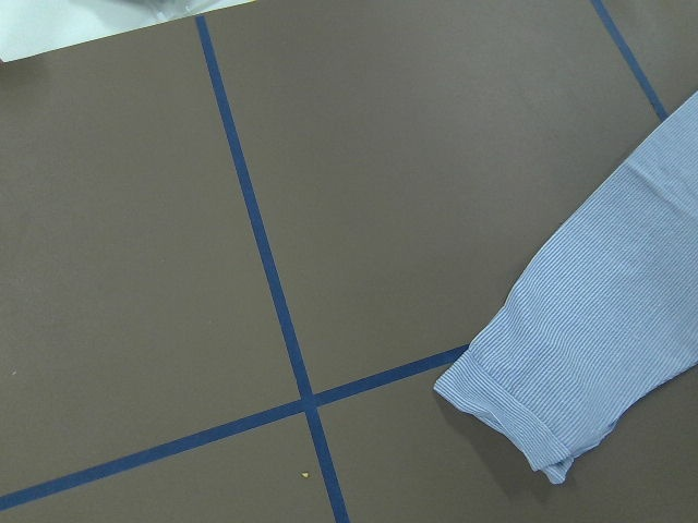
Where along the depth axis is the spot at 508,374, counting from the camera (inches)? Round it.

16 in

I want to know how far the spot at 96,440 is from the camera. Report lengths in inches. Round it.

15 in

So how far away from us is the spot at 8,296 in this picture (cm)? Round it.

42 cm

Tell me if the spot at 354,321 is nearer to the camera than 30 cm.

nope

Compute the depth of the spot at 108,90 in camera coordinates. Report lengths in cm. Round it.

48 cm

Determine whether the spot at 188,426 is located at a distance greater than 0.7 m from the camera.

nope

